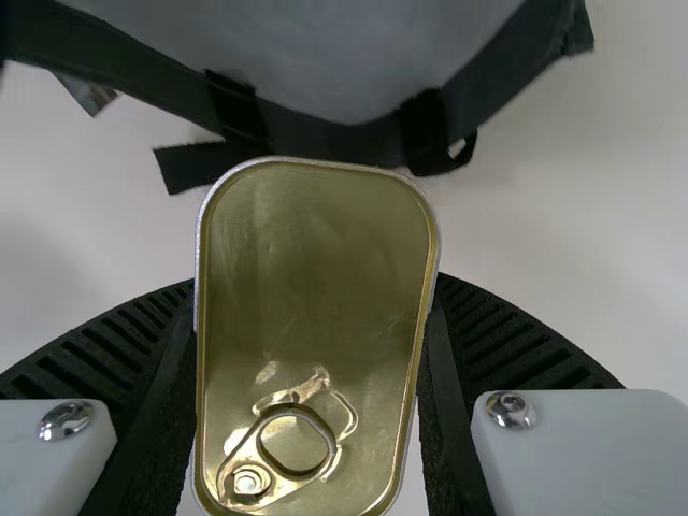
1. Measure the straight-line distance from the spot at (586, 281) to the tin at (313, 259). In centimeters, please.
22.3 cm
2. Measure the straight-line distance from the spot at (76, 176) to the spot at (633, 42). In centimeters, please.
34.5 cm
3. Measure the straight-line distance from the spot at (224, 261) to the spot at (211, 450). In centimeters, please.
4.6 cm
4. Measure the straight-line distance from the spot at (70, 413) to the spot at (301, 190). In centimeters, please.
6.0 cm
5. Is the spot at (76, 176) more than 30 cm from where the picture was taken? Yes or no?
no
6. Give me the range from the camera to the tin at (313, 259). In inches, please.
3.9 in
